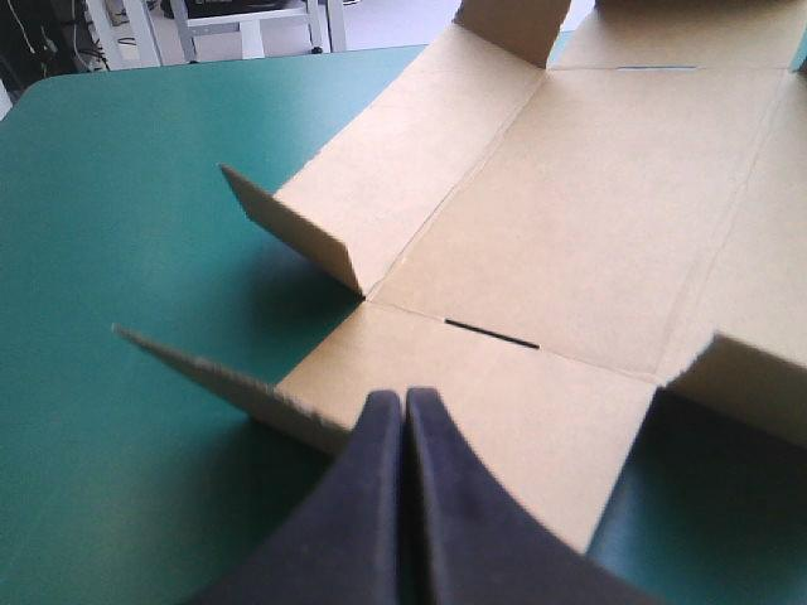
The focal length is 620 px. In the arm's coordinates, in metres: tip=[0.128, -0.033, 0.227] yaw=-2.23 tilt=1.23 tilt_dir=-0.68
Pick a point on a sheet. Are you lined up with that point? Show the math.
Sheet: at (441, 265)
Going straight down, the gripper lands: below the picture
Gap right in the picture ~ 0.033 m
Gap up in the picture ~ 0.229 m
Picture right, in the arm's axes = (cos(yaw), sin(yaw)) = (cos(-2.23), sin(-2.23)) = (-0.612, -0.790)
Picture up, in the arm's axes = (-sin(yaw), cos(yaw)) = (0.790, -0.612)
Move = gap right * picture right + gap up * picture up = 0.033 * (-0.612, -0.790) + 0.229 * (0.790, -0.612) = (0.161, -0.166) m
Target = tip + move = (0.128, -0.033) + (0.161, -0.166) = (0.289, -0.199) m
Distance to move = sqrt(0.161**2 + (-0.166)**2) = 0.231 m
Lined up (within 0.02 m)? 0.231 >= 0.02, so no
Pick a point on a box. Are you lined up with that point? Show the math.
Box: at (593, 214)
Going straight down, the gripper lands: below the picture
Gap right in the picture ~ 0.126 m
Gap up in the picture ~ 0.244 m
Picture right, in the arm's axes = (cos(yaw), sin(yaw)) = (cos(-2.23), sin(-2.23)) = (-0.612, -0.790)
Picture up, in the arm's axes = (-sin(yaw), cos(yaw)) = (0.790, -0.612)
Move = gap right * picture right + gap up * picture up = 0.126 * (-0.612, -0.790) + 0.244 * (0.790, -0.612) = (0.116, -0.249) m
Target = tip + move = (0.128, -0.033) + (0.116, -0.249) = (0.244, -0.282) m
Distance to move = sqrt(0.116**2 + (-0.249)**2) = 0.275 m
Lined up (within 0.02 m)? 0.275 >= 0.02, so no
